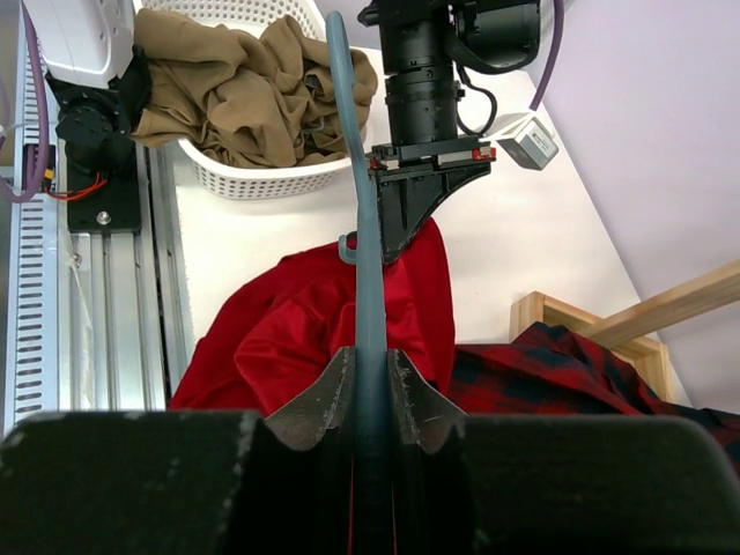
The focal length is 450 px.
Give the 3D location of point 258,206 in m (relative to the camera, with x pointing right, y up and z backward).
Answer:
(-0.147, 0.094, -0.570)

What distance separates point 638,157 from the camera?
0.76m

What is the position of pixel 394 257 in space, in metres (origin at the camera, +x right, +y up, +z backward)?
(0.018, 0.021, -0.408)

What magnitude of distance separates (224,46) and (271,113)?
78mm

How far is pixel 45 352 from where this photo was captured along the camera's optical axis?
1.384 feet

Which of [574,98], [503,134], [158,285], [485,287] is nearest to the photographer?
[503,134]

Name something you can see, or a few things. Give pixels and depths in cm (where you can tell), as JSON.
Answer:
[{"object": "skirt", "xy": [288, 335], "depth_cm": 40.6}, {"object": "hanger", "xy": [361, 208]}]

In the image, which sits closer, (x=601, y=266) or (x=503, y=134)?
(x=503, y=134)

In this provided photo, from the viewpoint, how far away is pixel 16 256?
1.467 feet

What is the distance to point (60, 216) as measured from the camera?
1.567 ft

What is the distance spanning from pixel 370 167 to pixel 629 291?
1.932 feet

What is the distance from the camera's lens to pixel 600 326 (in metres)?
0.61

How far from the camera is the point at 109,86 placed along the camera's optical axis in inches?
15.71

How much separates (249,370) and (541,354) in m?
0.31

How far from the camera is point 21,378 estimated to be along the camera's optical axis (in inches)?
16.01

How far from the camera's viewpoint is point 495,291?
65.4cm

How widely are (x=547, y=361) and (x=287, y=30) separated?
490mm

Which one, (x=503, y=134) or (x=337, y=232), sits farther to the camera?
(x=337, y=232)
